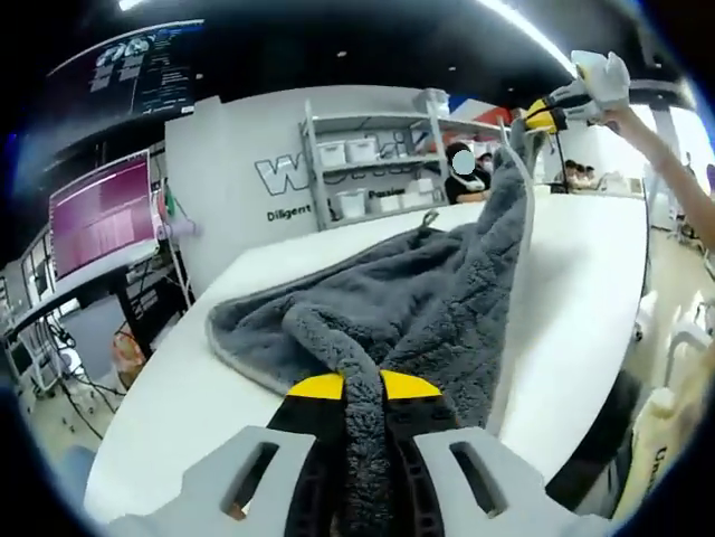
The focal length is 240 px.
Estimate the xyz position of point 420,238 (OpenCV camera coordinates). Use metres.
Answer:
(0.083, -0.041, 0.324)

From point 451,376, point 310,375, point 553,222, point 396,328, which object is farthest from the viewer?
point 553,222

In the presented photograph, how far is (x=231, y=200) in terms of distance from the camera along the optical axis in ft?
7.685

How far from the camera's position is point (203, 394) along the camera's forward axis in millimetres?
140

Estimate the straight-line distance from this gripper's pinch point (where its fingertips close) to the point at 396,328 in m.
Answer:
0.052

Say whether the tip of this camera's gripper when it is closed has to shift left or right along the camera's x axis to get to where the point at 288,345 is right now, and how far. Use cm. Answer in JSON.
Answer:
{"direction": "left", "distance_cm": 5.2}

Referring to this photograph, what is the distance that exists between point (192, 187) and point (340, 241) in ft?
7.924

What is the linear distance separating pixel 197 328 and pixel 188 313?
100 millimetres

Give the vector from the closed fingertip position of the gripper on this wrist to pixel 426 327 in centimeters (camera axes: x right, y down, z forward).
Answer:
(4.2, -1.5, 1.3)

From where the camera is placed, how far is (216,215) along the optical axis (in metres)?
2.278

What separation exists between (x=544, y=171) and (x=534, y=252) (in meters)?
5.342

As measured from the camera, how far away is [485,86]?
2724 mm

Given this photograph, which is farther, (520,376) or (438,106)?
(438,106)

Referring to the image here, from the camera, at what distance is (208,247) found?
2281mm

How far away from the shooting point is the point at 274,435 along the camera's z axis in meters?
0.062

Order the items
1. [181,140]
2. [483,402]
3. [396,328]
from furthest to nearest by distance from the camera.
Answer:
[181,140] → [396,328] → [483,402]

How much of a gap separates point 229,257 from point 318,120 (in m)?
1.792

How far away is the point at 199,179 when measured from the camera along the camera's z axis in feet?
6.863

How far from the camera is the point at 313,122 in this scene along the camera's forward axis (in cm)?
205.5

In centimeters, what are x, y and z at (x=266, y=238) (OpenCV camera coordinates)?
(-111.2, -34.1, 262.2)

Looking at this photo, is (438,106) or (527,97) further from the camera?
(527,97)

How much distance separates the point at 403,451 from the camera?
61 mm

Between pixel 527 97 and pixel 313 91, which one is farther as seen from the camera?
pixel 527 97

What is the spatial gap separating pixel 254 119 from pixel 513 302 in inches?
123.07

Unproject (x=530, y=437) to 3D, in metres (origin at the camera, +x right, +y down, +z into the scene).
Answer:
(0.081, 0.081, 0.069)

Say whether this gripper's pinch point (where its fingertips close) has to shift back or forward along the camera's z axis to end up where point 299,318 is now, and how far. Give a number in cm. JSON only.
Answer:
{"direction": "forward", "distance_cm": 2.8}

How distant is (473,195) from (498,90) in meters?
3.419
